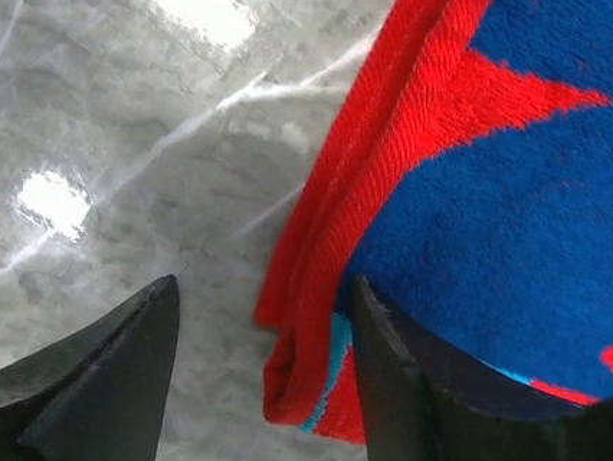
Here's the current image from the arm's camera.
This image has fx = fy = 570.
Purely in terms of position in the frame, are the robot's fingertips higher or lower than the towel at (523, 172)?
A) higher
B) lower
B
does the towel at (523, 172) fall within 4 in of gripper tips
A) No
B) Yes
B
